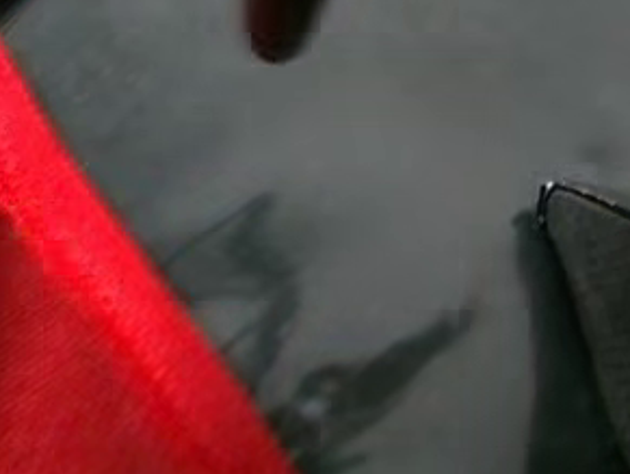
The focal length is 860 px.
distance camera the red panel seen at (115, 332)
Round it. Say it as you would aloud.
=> Four inches
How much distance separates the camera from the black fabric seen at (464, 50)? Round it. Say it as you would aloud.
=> Four inches
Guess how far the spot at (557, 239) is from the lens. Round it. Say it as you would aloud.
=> Four inches
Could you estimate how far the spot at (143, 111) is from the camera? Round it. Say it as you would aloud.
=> Four inches
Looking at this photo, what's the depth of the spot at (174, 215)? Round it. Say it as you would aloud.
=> Four inches
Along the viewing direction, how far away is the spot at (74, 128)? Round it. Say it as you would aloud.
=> Four inches
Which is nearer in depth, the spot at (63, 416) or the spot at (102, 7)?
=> The spot at (63, 416)
